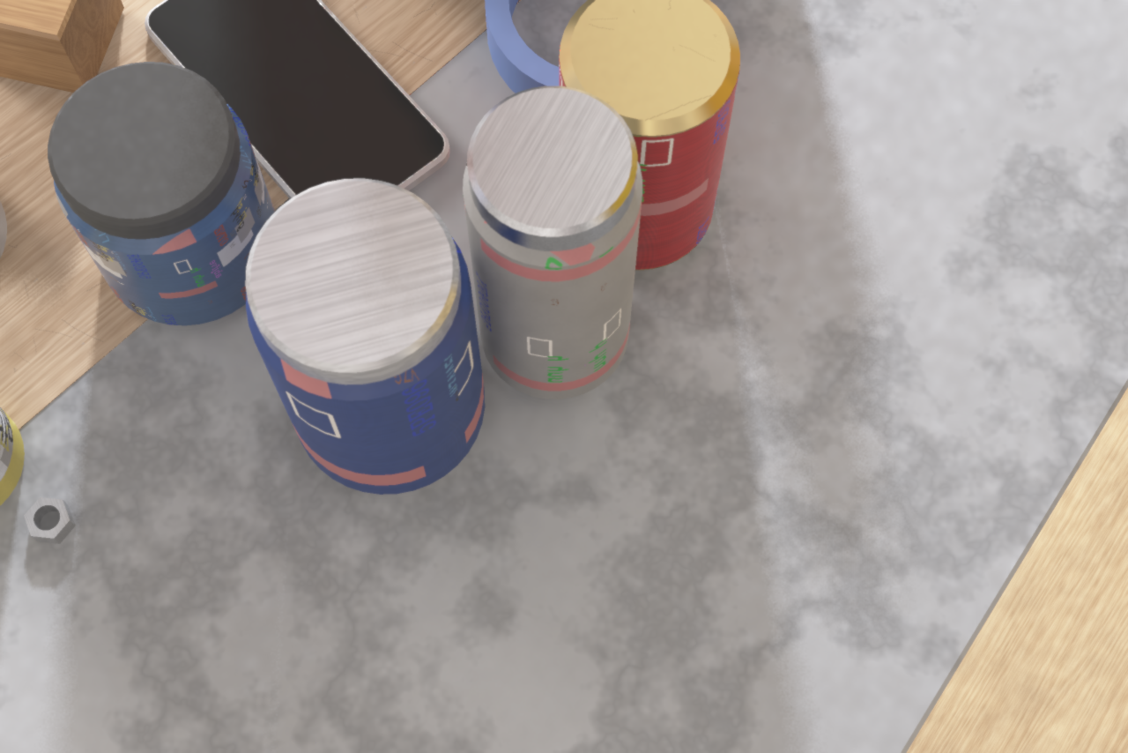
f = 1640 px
### In this picture, how far from the camera is the jar at (160, 190)? In cm, please. Answer in JSON.
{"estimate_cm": 60.4}

### Estimate the camera's range to the phone at (302, 91). In cm, please. Answer in JSON.
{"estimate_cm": 71.8}

### How far is the can at (662, 105) from where the picture was taken? In cm, please. Answer in JSON.
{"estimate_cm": 58.6}

### Estimate how far from the lens the surface at (897, 263) is. In cm, please. Answer in JSON.
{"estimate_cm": 69.8}

### Looking at this photo, what's the depth of the surface at (953, 652)? In cm, please. Answer in JSON.
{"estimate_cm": 63.8}

### Please estimate how far the jar at (160, 190) lies from the can at (662, 105). In cm, please. Answer in JSON.
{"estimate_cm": 18.7}

